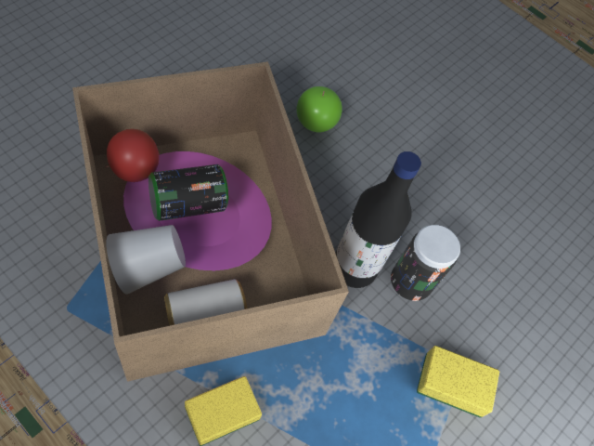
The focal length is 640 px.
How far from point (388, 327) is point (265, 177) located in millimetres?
326

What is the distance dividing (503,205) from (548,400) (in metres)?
0.34

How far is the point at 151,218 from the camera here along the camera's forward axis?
3.193 feet

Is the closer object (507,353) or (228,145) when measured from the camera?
(507,353)

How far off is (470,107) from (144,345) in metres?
0.79

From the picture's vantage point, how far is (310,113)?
1110mm

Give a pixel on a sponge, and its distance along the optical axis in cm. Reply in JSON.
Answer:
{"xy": [223, 411], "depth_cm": 87.1}

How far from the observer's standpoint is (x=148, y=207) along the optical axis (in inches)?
38.72

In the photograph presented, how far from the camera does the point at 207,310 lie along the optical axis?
0.89 metres

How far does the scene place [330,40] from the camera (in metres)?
1.28

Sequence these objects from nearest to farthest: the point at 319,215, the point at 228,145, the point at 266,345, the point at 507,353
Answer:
the point at 319,215 → the point at 266,345 → the point at 507,353 → the point at 228,145

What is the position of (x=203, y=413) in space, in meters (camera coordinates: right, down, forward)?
(-0.127, 0.258, 0.866)

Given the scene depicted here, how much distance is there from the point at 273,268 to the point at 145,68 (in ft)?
1.53

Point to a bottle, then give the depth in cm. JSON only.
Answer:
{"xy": [377, 224], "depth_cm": 85.8}

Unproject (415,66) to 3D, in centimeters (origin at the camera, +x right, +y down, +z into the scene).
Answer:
(23.4, -31.0, 127.9)

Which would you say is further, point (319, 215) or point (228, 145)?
point (228, 145)

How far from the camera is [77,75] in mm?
1153

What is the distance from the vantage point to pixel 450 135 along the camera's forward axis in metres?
1.21

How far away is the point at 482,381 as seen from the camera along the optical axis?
93.7 cm

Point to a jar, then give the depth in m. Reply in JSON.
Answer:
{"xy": [425, 262], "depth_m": 0.921}

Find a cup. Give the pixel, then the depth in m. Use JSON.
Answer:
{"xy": [144, 255], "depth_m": 0.857}
